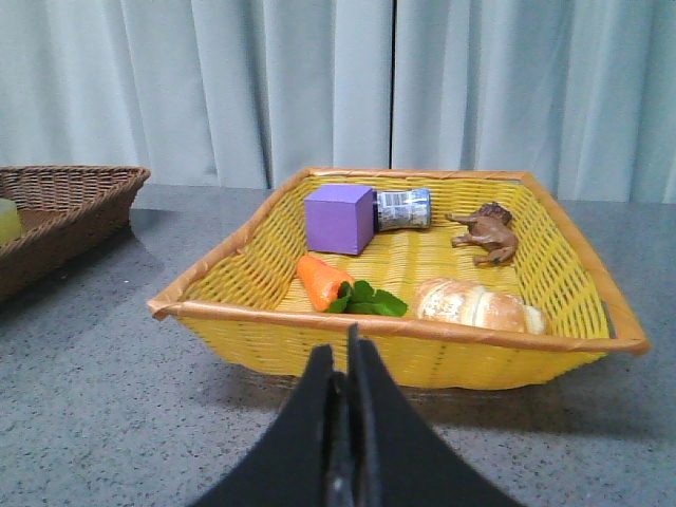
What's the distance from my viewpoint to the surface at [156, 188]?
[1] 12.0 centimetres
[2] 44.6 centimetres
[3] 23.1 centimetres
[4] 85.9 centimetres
4
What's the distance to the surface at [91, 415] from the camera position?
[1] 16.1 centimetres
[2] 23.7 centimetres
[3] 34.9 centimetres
3
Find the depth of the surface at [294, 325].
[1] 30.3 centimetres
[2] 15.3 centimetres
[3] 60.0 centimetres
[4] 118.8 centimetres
1
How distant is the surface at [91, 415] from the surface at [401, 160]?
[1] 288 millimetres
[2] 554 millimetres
2
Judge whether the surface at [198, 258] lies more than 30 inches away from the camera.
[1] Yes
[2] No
2
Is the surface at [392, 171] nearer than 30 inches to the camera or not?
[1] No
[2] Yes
2
